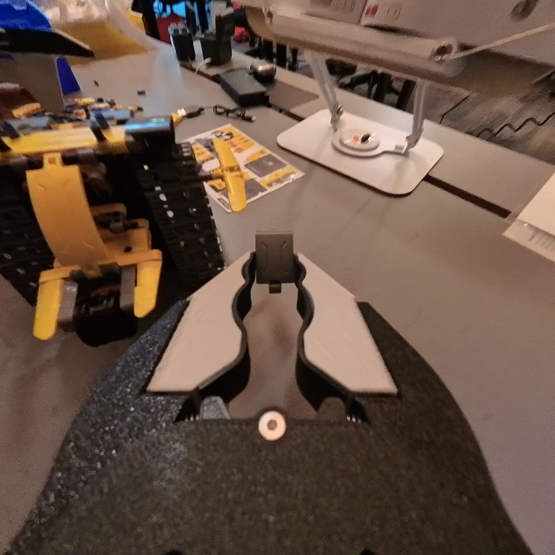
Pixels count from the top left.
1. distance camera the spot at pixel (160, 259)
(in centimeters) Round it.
The spot at pixel (160, 259) sits about 16 centimeters away.
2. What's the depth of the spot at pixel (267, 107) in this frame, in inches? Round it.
18 inches.
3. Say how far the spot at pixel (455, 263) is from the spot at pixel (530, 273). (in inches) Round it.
Roughly 3 inches in a straight line.
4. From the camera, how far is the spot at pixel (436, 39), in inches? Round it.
The spot at pixel (436, 39) sits about 7 inches away.
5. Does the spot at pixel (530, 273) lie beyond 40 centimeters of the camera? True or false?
false
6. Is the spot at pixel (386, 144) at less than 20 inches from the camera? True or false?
true
